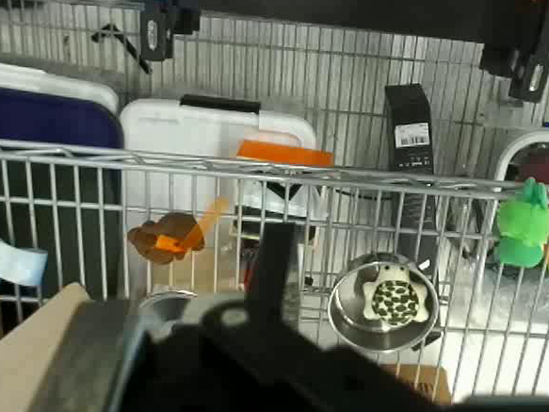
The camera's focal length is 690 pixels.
Q1. Is pixel 403,302 set back farther from the camera than pixel 55,105?
(A) No (B) Yes
A1. A

Q2. If you measured from the camera, would pixel 363,401 or pixel 103,164 be closer?
(A) pixel 363,401 (B) pixel 103,164
A2. A

Q3. Estimate the camera's range to pixel 95,135.
(A) 47.7 centimeters (B) 69.5 centimeters (C) 101.4 centimeters (D) 147.8 centimeters
A3. C

Q4. Which is closer: pixel 139,166, pixel 210,389?
(A) pixel 139,166 (B) pixel 210,389
A4. B

